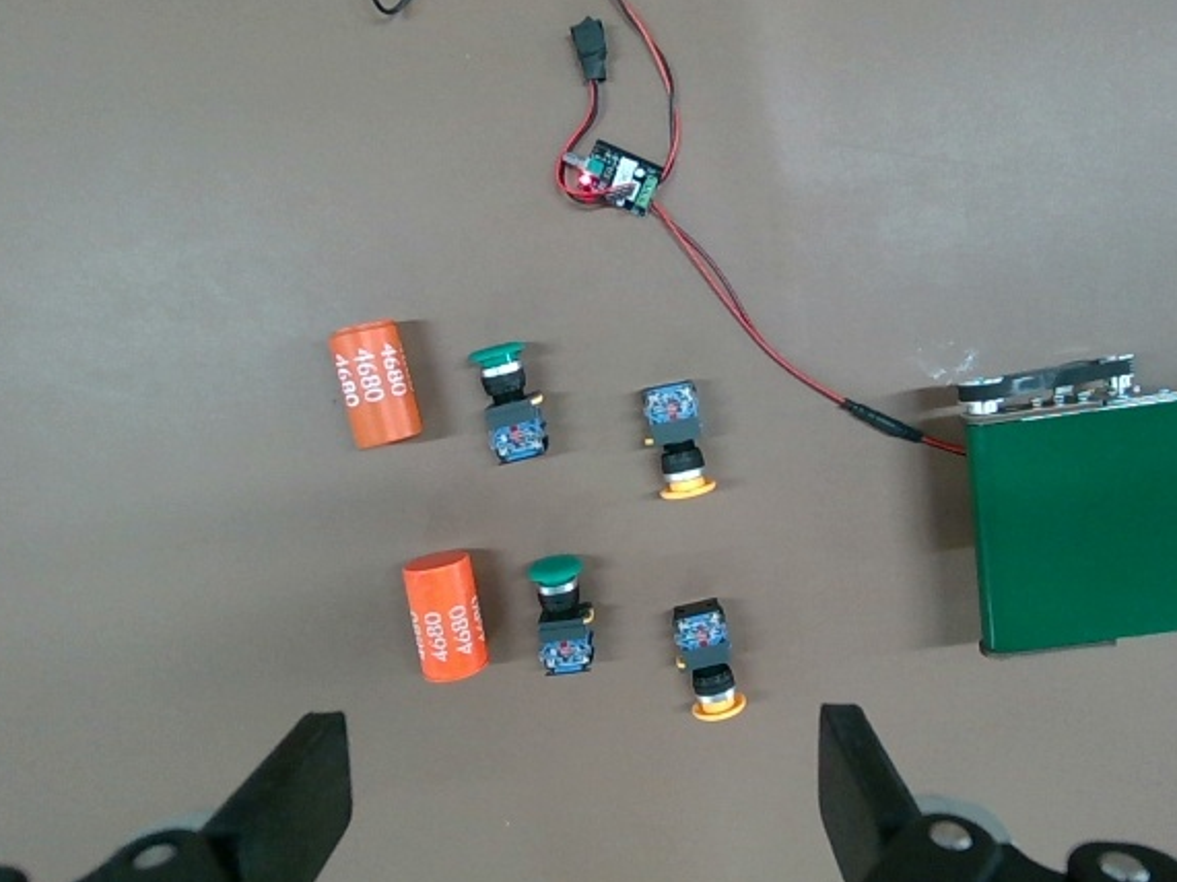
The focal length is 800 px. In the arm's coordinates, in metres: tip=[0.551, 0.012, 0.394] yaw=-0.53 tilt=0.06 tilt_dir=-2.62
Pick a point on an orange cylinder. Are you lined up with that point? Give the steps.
Orange cylinder: pixel (382, 415)
Spot straight below the gripper: (641, 433)
Gap right in the picture: about -0.168 m
Gap up in the picture: about 0.022 m
Picture right, in the arm's axes = (cos(yaw), sin(yaw)) = (cos(-0.53), sin(-0.53)) = (0.863, -0.506)
Picture up, in the arm's axes = (-sin(yaw), cos(yaw)) = (0.506, 0.863)
Move = gap right * picture right + gap up * picture up = -0.168 * (0.863, -0.506) + 0.022 * (0.506, 0.863) = (-0.134, 0.104) m
Goal = tip + move = (0.551, 0.012) + (-0.134, 0.104) = (0.417, 0.116) m
Distance to move = sqrt((-0.134)^2 + 0.104^2) = 0.170 m
Lined up (within 0.02 m)? 0.170 >= 0.02, so no
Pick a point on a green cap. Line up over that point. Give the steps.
Green cap: pixel (547, 571)
Spot straight below the gripper: (641, 433)
Gap right in the picture: about -0.066 m
Gap up in the picture: about -0.091 m
Picture right, in the arm's axes = (cos(yaw), sin(yaw)) = (cos(-0.53), sin(-0.53)) = (0.863, -0.506)
Picture up, in the arm's axes = (-sin(yaw), cos(yaw)) = (0.506, 0.863)
Move = gap right * picture right + gap up * picture up = -0.066 * (0.863, -0.506) + (-0.091) * (0.506, 0.863) = (-0.103, -0.045) m
Goal = tip + move = (0.551, 0.012) + (-0.103, -0.045) = (0.448, -0.033) m
Distance to move = sqrt((-0.103)^2 + (-0.045)^2) = 0.112 m
Lined up already (within 0.02 m)? 0.112 >= 0.02, so no
